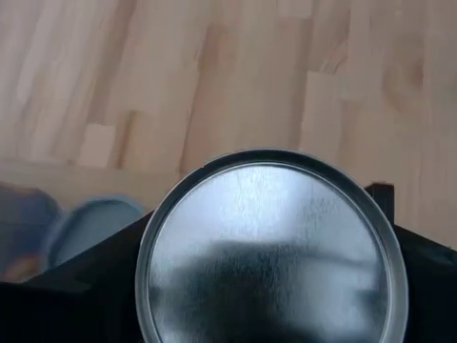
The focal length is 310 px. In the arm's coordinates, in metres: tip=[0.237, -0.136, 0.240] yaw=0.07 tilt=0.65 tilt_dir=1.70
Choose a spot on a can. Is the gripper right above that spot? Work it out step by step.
Can: pixel (269, 250)
Where the gripper would land: (264, 227)
Offset right in the image ≈ 0.000 m
Offset up in the image ≈ -0.009 m
Image right, in the arm's axes = (cos(yaw), sin(yaw)) = (cos(0.07), sin(0.07)) = (0.998, 0.070)
Image up, in the arm's axes = (-sin(yaw), cos(yaw)) = (-0.070, 0.998)
Move = offset right × image right + offset up × image up = 0.000 × (0.998, 0.070) + (-0.009) × (-0.070, 0.998) = (0.001, -0.009) m
Target = tip + move = (0.237, -0.136) + (0.001, -0.009) = (0.238, -0.145) m
Length of the move = √(0.001² + (-0.009)²) = 0.009 m
Lined up (within 0.02 m)? 0.009 < 0.02, so yes
